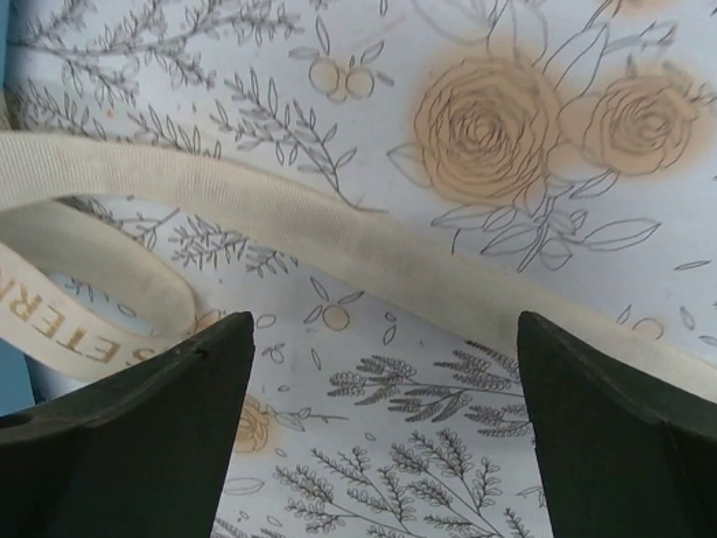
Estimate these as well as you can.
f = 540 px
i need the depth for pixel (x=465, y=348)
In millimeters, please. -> About 174 millimeters from the camera.
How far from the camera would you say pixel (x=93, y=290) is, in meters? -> About 0.202 meters.
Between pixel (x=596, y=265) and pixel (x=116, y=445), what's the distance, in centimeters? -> Around 13.2 centimeters.
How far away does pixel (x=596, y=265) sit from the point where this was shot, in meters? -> Around 0.154 meters.
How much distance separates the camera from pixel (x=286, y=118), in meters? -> Approximately 0.160 meters.
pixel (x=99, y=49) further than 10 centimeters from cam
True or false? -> True
